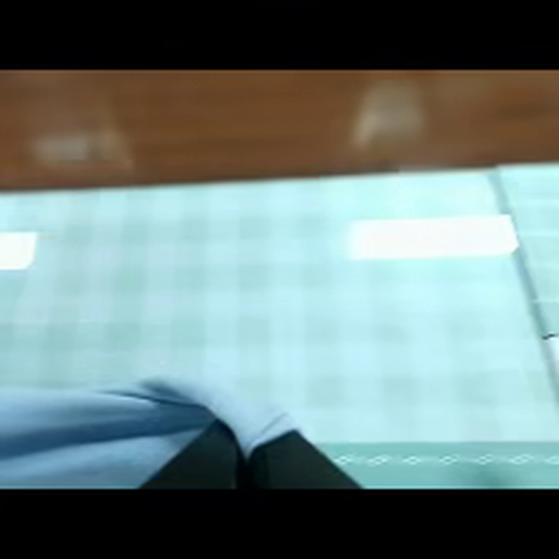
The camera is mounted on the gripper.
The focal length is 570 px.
Tell me how far into the scene the spot at pixel (220, 121) sits, measured from the camera. In cm, please. ~83.4 cm
If I'm looking through this camera, how far away is the spot at pixel (153, 310) (cm)? ~69.4 cm
What's the range from the camera to the spot at pixel (203, 355) (cm)? ~66.1 cm
Of the two, the spot at pixel (118, 205) and the spot at pixel (323, 398), which is closest to the camera? the spot at pixel (323, 398)
